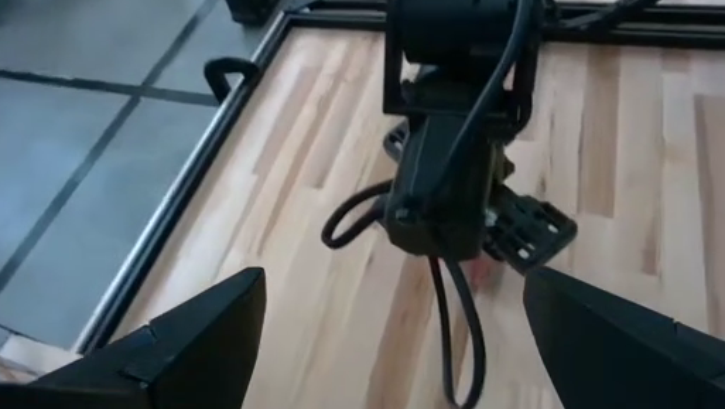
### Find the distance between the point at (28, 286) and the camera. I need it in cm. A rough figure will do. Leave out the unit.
169

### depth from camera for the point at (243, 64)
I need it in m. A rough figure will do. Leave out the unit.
0.74

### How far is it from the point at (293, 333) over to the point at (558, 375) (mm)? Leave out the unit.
453

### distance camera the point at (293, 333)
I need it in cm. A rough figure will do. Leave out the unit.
52

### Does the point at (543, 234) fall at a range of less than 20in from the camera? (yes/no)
Yes

